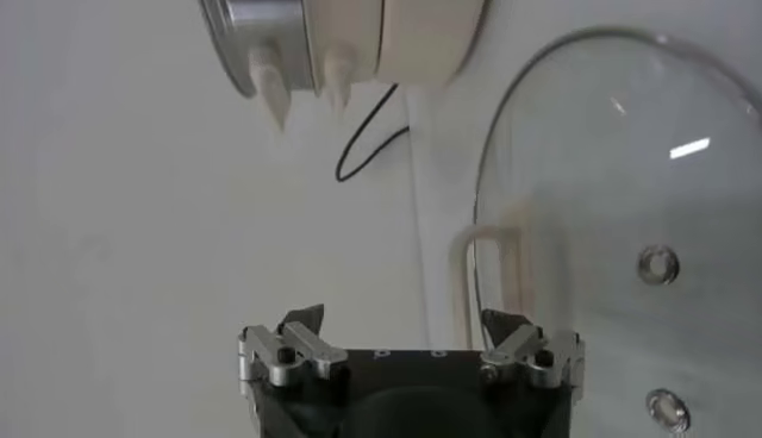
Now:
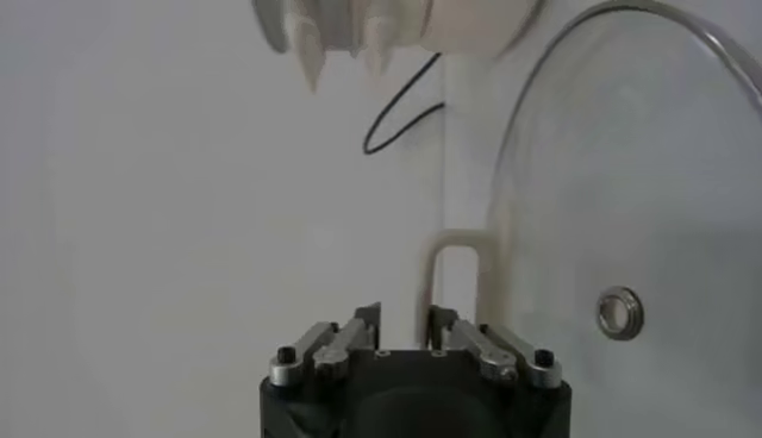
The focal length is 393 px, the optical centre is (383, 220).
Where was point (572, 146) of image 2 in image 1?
[517, 157]
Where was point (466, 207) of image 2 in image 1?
[438, 222]
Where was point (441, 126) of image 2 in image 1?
[408, 148]
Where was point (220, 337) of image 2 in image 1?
[213, 375]
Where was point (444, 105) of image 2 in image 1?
[409, 129]
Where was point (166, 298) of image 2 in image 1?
[154, 342]
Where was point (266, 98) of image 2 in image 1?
[238, 137]
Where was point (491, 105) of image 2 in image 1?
[448, 125]
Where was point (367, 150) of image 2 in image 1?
[339, 177]
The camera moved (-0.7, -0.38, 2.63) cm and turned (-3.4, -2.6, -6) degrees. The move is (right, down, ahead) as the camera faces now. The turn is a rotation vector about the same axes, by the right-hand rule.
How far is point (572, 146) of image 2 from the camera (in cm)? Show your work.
Same point in image 1: (517, 157)
Lens distortion: small
With the camera's turn undone = (517, 157) rotated by (3.4, 2.6, 6) degrees = (546, 147)
Parallax in x = 546 - 572 = -26 px
Pixels from centre = 546 - 383 = 163 px
Depth = (focal length * move right - pixels from centre * move ahead) / parallax = (393 * (-0.7) - 163 * 2.63) / (-26) = (-275.1 - 428.69) / (-26) = -703.79 / (-26) = 27.1 cm
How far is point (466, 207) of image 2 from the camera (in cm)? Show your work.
Same point in image 1: (438, 222)
Lens distortion: small
With the camera's turn undone = (438, 222) rotated by (3.4, 2.6, 6) degrees = (457, 205)
Parallax in x = 457 - 466 = -9 px, too small to triangulate
Estimated depth ≈ 51.7 cm
